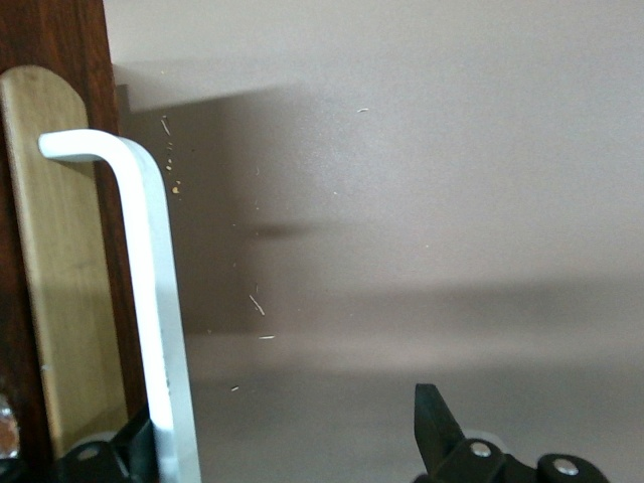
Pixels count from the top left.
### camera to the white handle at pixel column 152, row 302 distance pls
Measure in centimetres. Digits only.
11

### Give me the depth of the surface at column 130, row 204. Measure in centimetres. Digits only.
11

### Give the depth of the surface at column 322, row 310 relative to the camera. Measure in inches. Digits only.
11

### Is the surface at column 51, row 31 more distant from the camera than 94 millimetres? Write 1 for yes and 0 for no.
1

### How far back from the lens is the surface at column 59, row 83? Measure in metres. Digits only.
0.13

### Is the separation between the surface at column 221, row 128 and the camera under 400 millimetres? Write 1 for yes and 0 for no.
1

